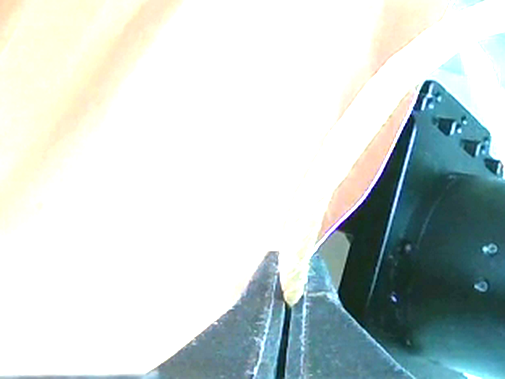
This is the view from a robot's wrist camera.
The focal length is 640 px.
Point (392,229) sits 16.7 cm from the camera.
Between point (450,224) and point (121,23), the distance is 13.5 cm.
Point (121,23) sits 22.8 cm from the camera.
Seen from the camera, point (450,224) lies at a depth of 16.5 cm.
